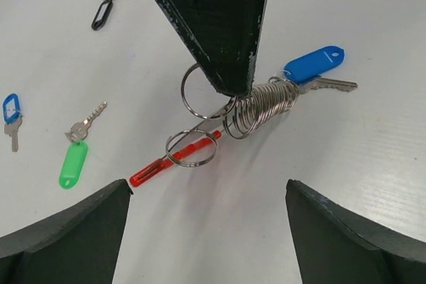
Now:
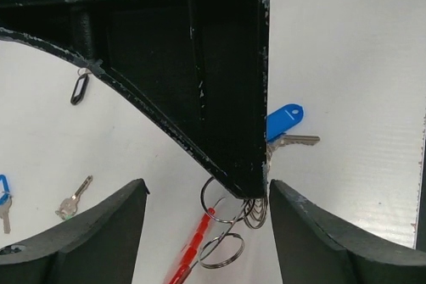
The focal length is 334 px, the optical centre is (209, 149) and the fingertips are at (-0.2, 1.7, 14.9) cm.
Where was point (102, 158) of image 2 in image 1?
[118, 85]
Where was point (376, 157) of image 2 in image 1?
[419, 110]
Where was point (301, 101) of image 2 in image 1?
[343, 44]
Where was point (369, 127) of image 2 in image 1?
[416, 79]
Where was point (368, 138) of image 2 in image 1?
[414, 90]
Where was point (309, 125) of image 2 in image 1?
[348, 70]
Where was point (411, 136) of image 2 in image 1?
out of view
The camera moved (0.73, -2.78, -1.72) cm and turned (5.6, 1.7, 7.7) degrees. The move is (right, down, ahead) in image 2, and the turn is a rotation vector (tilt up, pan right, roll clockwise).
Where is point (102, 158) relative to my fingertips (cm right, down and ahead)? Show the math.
In image 1: (118, 85)
Lens distortion: small
With the camera's turn undone = (118, 85) rotated by (-5.6, -1.7, -7.7) degrees = (103, 131)
Parallax in y = 131 − 158 = -27 px
Pixels from centre = 131 − 149 = -18 px
Depth = (focal length × move down − pixels from centre × move ahead) / parallax = (334 × (-2.78) − (-18) × (-1.72)) / (-27) = (-928.52 − 30.96) / (-27) = -959.48 / (-27) = 35.5 cm
Right of the camera = (x − centre x) × depth / focal length = (102 − 209) × 35.5 / 334 = -11.4 cm
Down from the camera = (y − centre y) × depth / focal length = (158 − 149) × 35.5 / 334 = 1.0 cm
From the fingertips = (right, down, depth) − fingertips = (-11.4, 1.0, 35.5) − (-0.2, 1.7, 14.9) = (-11.2, -0.7, 20.6) cm
Would closing now pinch that exact spot? no
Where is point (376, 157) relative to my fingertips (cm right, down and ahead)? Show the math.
In image 1: (419, 110)
Lens distortion: small
With the camera's turn undone = (419, 110) rotated by (-5.6, -1.7, -7.7) degrees = (399, 117)
Parallax in y = 117 − 157 = -40 px
Pixels from centre = 117 − 149 = -32 px
Depth = (focal length × move down − pixels from centre × move ahead) / parallax = (334 × (-2.78) − (-32) × (-1.72)) / (-40) = (-928.52 − 55.04) / (-40) = -983.56 / (-40) = 24.6 cm
Right of the camera = (x − centre x) × depth / focal length = (376 − 209) × 24.6 / 334 = 12.3 cm
Down from the camera = (y − centre y) × depth / focal length = (157 − 149) × 24.6 / 334 = 0.6 cm
From the fingertips = (right, down, depth) − fingertips = (12.3, 0.6, 24.6) − (-0.2, 1.7, 14.9) = (12.5, -1.1, 9.7) cm
Would closing now pinch that exact spot? no
